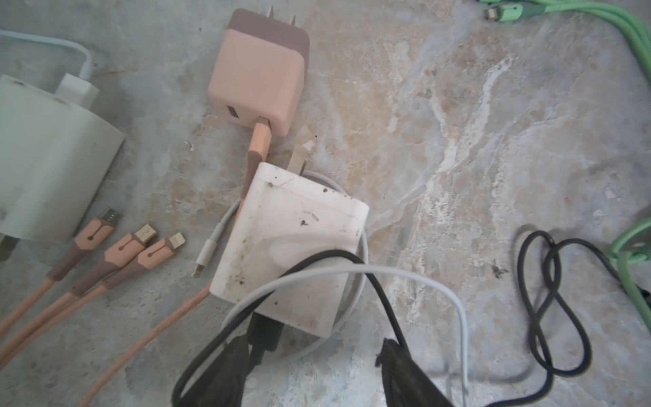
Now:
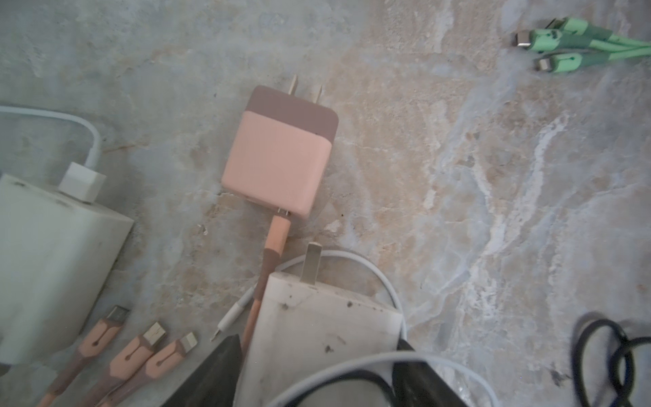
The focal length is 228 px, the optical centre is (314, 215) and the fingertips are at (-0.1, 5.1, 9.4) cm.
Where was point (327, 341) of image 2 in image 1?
[303, 216]
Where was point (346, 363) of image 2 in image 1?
[318, 236]
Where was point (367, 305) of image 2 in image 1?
[339, 192]
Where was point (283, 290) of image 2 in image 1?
[270, 172]
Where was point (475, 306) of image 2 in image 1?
[430, 214]
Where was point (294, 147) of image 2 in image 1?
[272, 60]
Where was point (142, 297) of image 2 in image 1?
[133, 204]
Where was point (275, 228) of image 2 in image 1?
[257, 133]
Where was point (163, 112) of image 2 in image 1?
[152, 42]
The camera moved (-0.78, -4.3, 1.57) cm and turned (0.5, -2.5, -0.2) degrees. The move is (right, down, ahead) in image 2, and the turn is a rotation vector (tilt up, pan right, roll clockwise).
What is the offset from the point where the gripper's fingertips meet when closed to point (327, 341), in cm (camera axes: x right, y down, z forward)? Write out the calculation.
In image 1: (303, 216)
Lens distortion: small
Without the rotation = (303, 216) rotated by (-0.5, 2.5, 0.2) degrees = (313, 218)
Parallax in y = 218 − 341 = -123 px
Pixels from centre = 218 − 215 = 3 px
Depth = (focal length × move down − pixels from centre × move ahead) / parallax = (228 × (-4.3) − 3 × 1.57) / (-123) = (-980.4 − 4.71) / (-123) = -985.11 / (-123) = 8.0 cm
Right of the camera ≈ 0.4 cm
Down from the camera ≈ 4.1 cm
From the fingertips = (right, down, depth) − fingertips = (0.4, 4.1, 8.0) − (-0.1, 5.1, 9.4) = (0.5, -1.0, -1.4) cm
Would closing now pinch that exact spot? maybe
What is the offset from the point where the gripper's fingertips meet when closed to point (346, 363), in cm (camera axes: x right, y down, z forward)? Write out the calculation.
In image 1: (318, 236)
Lens distortion: small
Without the rotation = (318, 236) rotated by (-0.5, 2.5, 0.2) degrees = (328, 238)
Parallax in y = 238 − 363 = -125 px
Pixels from centre = 238 − 215 = 23 px
Depth = (focal length × move down − pixels from centre × move ahead) / parallax = (228 × (-4.3) − 23 × 1.57) / (-125) = (-980.4 − 36.11) / (-125) = -1016.51 / (-125) = 8.1 cm
Right of the camera ≈ 1.2 cm
Down from the camera ≈ 4.9 cm
From the fingertips = (right, down, depth) − fingertips = (1.2, 4.9, 8.1) − (-0.1, 5.1, 9.4) = (1.3, -0.2, -1.3) cm
Would closing now pinch that exact spot? yes
